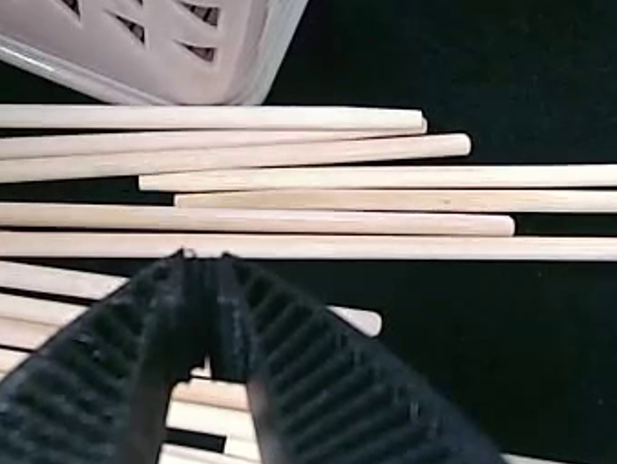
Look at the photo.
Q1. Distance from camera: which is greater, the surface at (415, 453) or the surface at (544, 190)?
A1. surface at (544, 190)

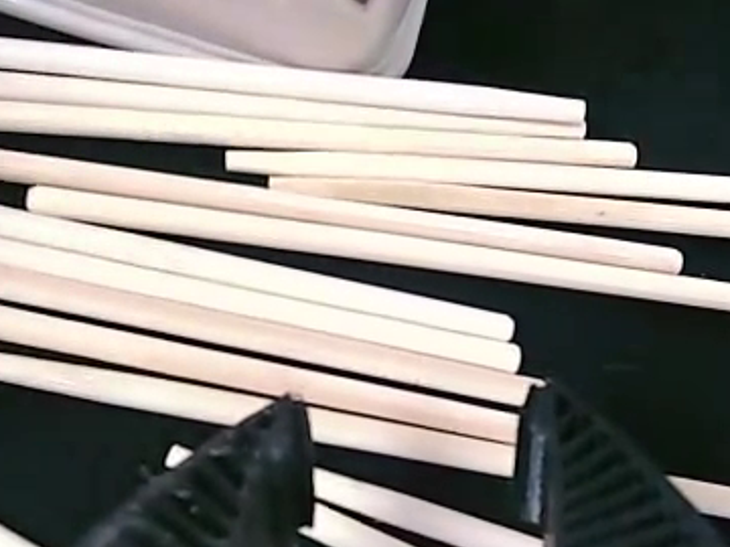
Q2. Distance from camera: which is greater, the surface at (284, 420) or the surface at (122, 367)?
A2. surface at (122, 367)

